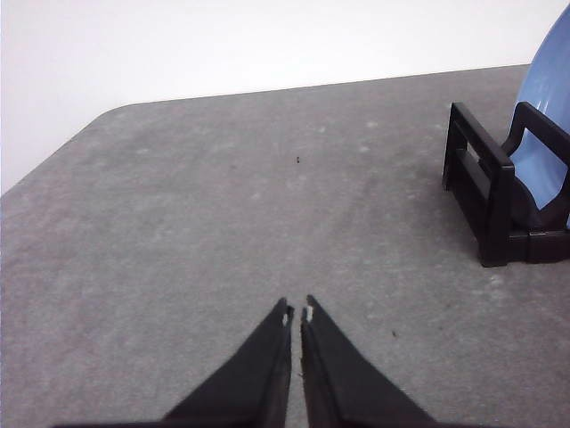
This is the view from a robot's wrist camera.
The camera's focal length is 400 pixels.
Operator: Straight-line distance, the surface at (x=119, y=87) to the blue plate at pixel (x=554, y=85) in millimetres? A rough figure will do.
Robot: 646
Operator: Is the surface at (x=406, y=217) or the surface at (x=148, y=70) the nearer one?
Robot: surface at (x=406, y=217)
Operator: How much distance separates the camera from the surface at (x=195, y=86) in millimetres? A rough figure will do.
Robot: 700
Operator: Pick the farther one: the surface at (x=123, y=42) or the blue plate at pixel (x=554, y=85).
Robot: surface at (x=123, y=42)
Operator: How far does the surface at (x=243, y=249) lie from the point of view of this shot in millimetres? A rough figure will do.
Robot: 336
